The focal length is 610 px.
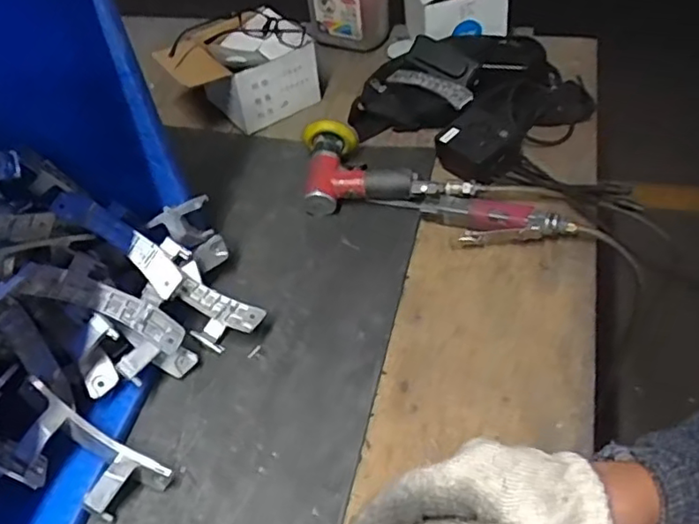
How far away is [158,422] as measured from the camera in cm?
59.1

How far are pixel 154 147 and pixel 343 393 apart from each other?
301 mm

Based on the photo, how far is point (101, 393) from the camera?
573 millimetres

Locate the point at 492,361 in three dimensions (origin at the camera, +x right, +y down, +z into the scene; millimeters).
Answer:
(138, 96, 593)

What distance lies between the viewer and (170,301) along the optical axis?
0.625 meters

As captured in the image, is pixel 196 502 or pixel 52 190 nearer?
pixel 196 502

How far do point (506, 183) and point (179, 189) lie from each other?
372 millimetres

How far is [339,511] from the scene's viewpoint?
0.513m

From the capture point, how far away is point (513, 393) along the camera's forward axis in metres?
0.572

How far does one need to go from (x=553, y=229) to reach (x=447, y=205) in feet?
0.396

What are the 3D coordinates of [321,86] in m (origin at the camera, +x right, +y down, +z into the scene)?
(-0.042, -0.269, 0.934)

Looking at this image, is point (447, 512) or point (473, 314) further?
point (473, 314)

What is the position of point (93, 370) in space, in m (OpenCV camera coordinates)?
(-0.242, 0.102, 0.578)

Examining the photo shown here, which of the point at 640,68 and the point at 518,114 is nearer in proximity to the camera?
the point at 518,114

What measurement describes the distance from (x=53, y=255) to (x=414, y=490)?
16.65 inches

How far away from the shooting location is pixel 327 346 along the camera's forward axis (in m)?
0.634

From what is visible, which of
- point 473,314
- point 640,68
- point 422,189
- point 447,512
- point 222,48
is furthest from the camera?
point 640,68

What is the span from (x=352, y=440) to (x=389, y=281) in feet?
0.617

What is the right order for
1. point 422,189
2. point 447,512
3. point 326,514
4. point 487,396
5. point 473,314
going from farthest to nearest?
point 422,189 > point 473,314 > point 487,396 > point 326,514 > point 447,512

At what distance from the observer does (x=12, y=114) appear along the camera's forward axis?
0.597 metres

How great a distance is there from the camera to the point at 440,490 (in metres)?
0.354

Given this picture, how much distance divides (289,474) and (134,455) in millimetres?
135

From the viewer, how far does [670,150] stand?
51.14 inches
